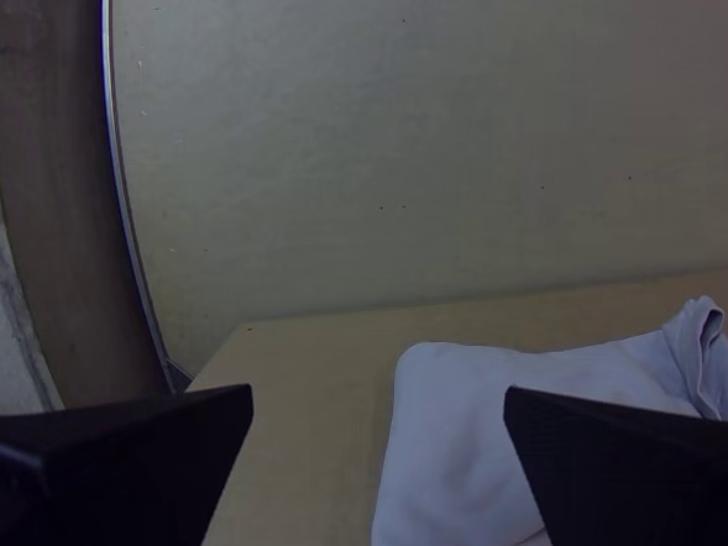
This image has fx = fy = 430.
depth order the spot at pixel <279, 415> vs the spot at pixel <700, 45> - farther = the spot at pixel <700, 45>
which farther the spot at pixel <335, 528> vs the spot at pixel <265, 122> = the spot at pixel <265, 122>
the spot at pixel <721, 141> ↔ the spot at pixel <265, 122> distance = 696 mm
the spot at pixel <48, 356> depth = 449 mm
